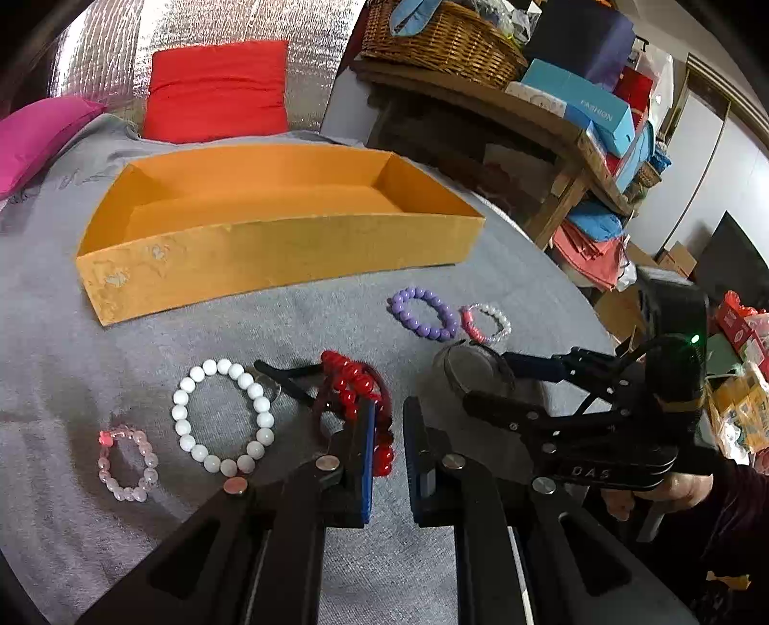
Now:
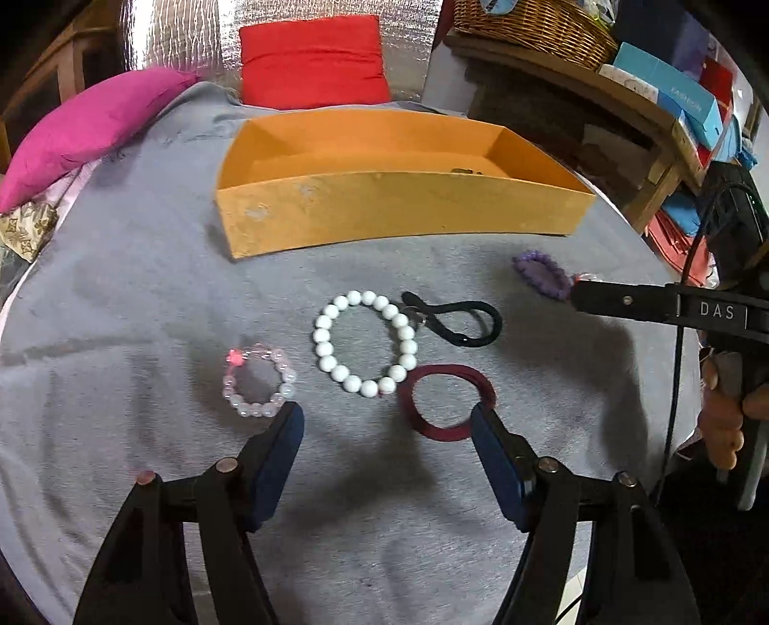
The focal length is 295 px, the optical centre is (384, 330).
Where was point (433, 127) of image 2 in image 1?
[315, 160]
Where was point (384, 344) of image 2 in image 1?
[243, 418]
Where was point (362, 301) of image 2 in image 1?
[218, 370]
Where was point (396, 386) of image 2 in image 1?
[254, 464]
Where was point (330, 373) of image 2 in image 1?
[191, 453]
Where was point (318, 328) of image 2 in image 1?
[176, 404]
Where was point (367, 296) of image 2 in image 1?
[222, 365]
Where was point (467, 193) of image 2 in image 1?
[331, 235]
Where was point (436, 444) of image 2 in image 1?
hidden
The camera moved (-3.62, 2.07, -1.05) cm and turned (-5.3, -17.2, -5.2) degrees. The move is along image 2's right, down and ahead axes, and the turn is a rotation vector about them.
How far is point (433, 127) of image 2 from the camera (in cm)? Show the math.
Same point in image 1: (315, 160)
Lens distortion: too large to triangulate
Depth ~ 32.9 cm
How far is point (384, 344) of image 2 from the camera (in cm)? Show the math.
Same point in image 1: (243, 418)
Lens distortion: too large to triangulate
Depth ~ 17.9 cm
